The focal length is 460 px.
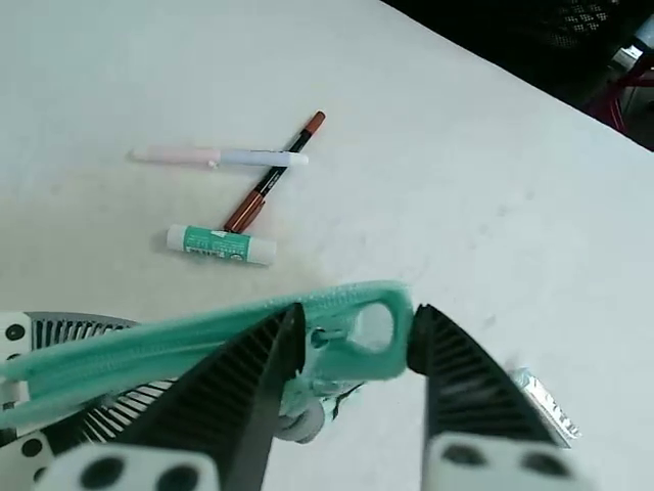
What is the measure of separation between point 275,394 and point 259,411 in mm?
14

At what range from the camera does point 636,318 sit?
1.249 feet

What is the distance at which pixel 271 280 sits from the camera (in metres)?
0.364

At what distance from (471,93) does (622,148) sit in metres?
0.151

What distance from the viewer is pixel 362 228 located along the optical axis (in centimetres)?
38.8

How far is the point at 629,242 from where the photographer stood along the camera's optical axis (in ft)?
1.327

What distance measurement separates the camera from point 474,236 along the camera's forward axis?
1.283ft

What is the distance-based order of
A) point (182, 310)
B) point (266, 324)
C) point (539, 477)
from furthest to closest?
1. point (182, 310)
2. point (266, 324)
3. point (539, 477)

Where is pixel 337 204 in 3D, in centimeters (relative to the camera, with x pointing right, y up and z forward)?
(1.4, 2.9, 39.5)

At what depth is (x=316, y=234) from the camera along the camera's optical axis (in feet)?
1.256

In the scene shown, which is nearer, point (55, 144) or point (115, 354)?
point (115, 354)

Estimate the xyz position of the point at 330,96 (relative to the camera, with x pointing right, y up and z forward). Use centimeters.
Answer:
(0.9, 13.1, 42.8)

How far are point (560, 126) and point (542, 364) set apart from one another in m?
0.223

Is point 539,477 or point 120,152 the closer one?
point 539,477

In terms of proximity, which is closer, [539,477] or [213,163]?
[539,477]

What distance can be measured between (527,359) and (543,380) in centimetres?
1.8

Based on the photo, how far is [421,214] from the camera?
39.6cm

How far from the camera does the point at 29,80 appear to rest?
39.5cm

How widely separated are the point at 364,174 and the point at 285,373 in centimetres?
30.5

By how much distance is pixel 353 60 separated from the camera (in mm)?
441

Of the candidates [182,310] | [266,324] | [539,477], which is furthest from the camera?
[182,310]

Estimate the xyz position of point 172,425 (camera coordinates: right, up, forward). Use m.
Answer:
(-0.028, -0.035, 0.086)
